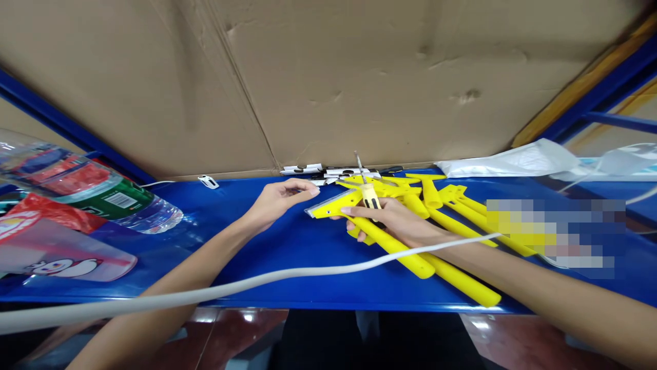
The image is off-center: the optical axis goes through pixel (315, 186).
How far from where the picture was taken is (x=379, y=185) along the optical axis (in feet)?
1.326

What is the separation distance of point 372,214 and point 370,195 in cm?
4.0

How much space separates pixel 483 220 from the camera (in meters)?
0.328

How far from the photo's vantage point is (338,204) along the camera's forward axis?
283 millimetres

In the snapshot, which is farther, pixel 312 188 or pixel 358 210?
pixel 312 188

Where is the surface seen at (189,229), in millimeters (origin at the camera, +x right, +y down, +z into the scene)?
(-334, 153, 430)

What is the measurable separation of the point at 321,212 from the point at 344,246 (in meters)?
0.147

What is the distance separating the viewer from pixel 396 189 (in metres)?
0.384

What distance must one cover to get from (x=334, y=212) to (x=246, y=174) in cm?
37.1

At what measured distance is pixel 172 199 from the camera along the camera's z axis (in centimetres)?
57.6

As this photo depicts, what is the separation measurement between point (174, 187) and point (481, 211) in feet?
2.914

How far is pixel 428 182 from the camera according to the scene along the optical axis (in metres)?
0.412

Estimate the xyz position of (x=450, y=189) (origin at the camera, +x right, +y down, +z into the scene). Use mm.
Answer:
(309, 13, 370)

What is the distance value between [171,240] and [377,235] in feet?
1.381

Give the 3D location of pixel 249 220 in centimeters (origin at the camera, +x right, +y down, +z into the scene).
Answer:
(-10.4, 7.2, 25.5)

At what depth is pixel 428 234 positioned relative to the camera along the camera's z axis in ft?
0.731

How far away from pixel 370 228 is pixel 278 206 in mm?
153

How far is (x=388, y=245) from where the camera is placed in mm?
240

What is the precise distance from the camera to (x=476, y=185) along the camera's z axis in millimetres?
446
